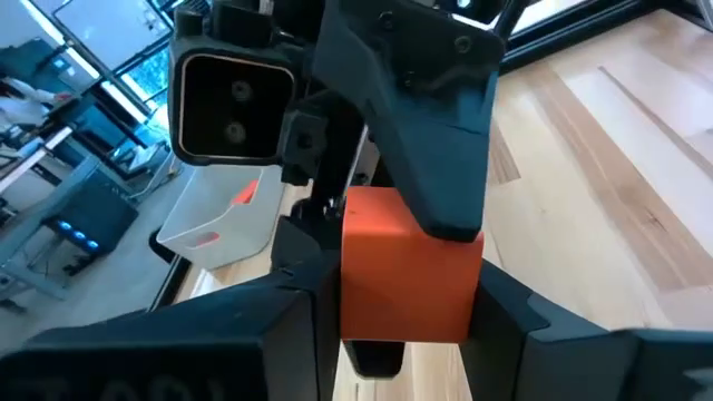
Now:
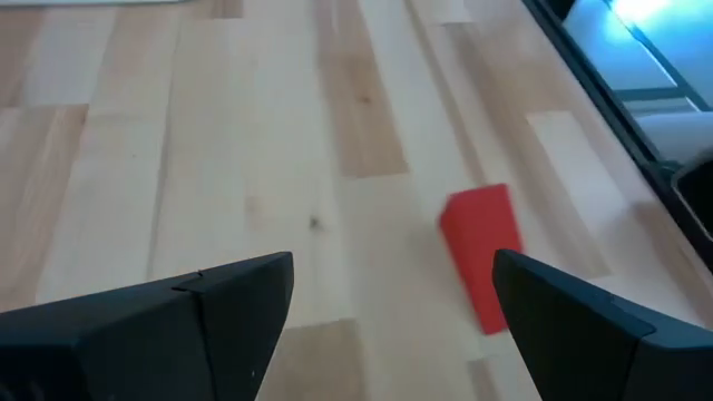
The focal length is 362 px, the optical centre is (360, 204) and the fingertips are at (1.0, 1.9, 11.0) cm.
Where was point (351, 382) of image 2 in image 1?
out of view
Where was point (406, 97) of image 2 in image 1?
[695, 210]
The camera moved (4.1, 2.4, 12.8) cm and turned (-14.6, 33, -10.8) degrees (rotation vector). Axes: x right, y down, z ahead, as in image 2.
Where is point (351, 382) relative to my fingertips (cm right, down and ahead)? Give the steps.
Match in image 1: out of view, so can't triangulate
Depth ≈ 15.2 cm
Right of the camera = (x − centre x) × depth / focal length = (351 − 360) × 15.2 / 362 = -0.4 cm
Down from the camera = (y − centre y) × depth / focal length = (382 − 204) × 15.2 / 362 = 7.5 cm
From the fingertips = (right, down, depth) − fingertips = (-0.4, 7.5, 15.2) − (1.0, 1.9, 11.0) = (-1.4, 5.6, 4.2) cm
Between the fingers? no
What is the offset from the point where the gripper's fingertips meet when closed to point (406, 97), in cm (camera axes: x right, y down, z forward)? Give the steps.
Match in image 1: (695, 210)
Lens distortion: small
With the camera's turn undone = (695, 210) rotated by (14.6, -33, 10.8) degrees = (427, 156)
Shift in y = 156 − 97 = 59 px
Pixels from centre = 156 − 204 = -48 px
Depth = (focal length × move down − pixels from centre × move ahead) / shift = (362 × 2.4 − (-48) × 12.8) / 59 = (868.8 − (-614.4)) / 59 = 1483.2 / 59 = 25.1 cm
Right of the camera = (x − centre x) × depth / focal length = (406 − 360) × 25.1 / 362 = 3.2 cm
Down from the camera = (y − centre y) × depth / focal length = (97 − 204) × 25.1 / 362 = -7.4 cm
From the fingertips = (right, down, depth) − fingertips = (3.2, -7.4, 25.1) − (1.0, 1.9, 11.0) = (2.2, -9.3, 14.1) cm
Between the fingers? no
